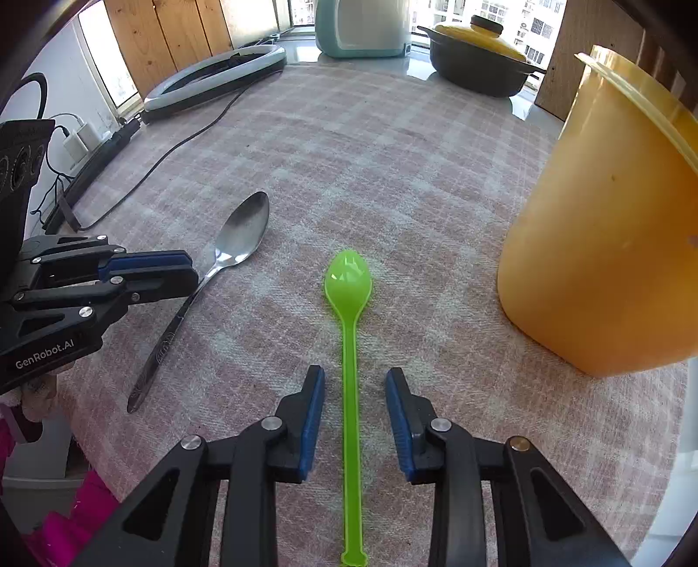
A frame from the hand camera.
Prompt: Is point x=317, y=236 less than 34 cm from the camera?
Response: Yes

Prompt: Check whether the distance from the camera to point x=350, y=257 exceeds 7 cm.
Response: Yes

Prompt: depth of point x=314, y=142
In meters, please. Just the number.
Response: 0.196

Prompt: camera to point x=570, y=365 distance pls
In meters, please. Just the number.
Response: 0.125

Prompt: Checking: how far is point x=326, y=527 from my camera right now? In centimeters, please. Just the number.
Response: 9.8

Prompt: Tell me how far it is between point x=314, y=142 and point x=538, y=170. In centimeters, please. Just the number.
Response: 21.5

